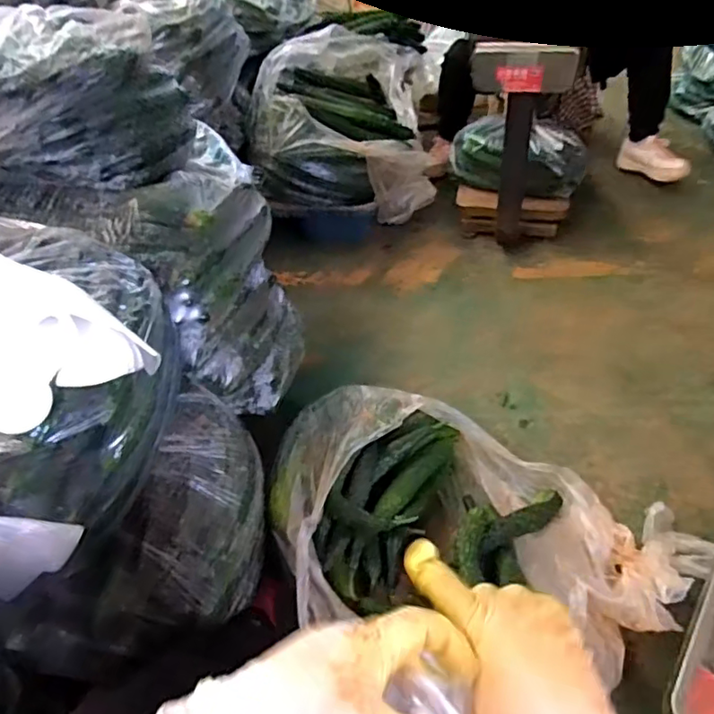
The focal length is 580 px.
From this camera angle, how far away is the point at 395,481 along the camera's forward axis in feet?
3.035

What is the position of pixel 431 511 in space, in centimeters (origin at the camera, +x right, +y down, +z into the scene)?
(12.5, 26.2, 98.0)

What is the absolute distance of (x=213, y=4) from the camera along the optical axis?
1394 mm

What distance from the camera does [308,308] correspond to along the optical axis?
1494 millimetres

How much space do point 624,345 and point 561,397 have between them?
0.169m

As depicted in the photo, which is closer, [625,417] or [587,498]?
[587,498]

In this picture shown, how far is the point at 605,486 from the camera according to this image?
1.034m

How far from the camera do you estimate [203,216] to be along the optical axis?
83.1cm

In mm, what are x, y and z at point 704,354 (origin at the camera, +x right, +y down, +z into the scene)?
(790, -5, 1314)

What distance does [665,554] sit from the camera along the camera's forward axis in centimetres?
86.0

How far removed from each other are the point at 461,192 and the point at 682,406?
2.701ft

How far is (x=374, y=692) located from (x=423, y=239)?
4.774 ft

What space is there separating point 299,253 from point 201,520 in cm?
103.8

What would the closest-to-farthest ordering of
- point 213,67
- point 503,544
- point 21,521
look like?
point 21,521, point 503,544, point 213,67

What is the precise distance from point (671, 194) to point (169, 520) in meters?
1.738

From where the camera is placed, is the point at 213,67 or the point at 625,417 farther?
the point at 213,67

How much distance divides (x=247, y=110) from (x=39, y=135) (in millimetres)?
947

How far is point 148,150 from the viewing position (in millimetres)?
836

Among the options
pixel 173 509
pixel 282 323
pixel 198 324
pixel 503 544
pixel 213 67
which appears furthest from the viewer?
pixel 213 67

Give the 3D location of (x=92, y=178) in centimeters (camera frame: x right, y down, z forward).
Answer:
(-36.4, -24.6, 79.6)

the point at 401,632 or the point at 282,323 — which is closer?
the point at 401,632

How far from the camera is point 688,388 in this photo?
1.285m

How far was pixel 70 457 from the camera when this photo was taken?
0.547 meters
